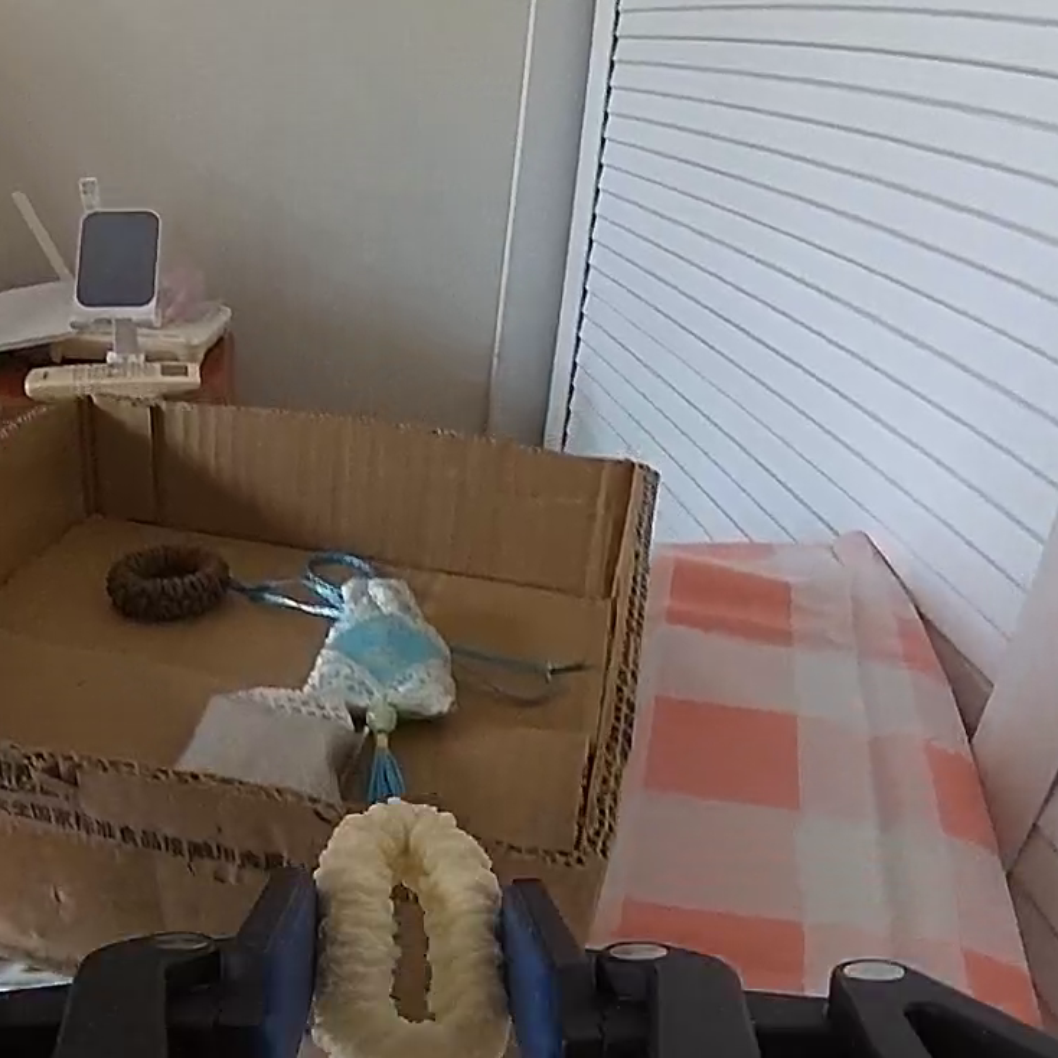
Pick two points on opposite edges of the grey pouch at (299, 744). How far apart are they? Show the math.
Actual size ≈ 5.0 cm
Edges: (200, 721), (357, 758)
Size in pixels = √((357 - 200)² + (758 - 721)²) = 161 px
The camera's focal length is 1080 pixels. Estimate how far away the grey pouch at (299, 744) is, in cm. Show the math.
Distance from the camera = focal length · actual size / size in pixels = 1080 · 5.0 / 161 = 33.5 cm
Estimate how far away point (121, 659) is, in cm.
37.9
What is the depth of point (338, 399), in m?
1.104
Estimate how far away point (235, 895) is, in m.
0.236
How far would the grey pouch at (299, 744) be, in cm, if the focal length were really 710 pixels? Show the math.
Distance from the camera = focal length · actual size / size in pixels = 710 · 5.0 / 161 = 22.0 cm
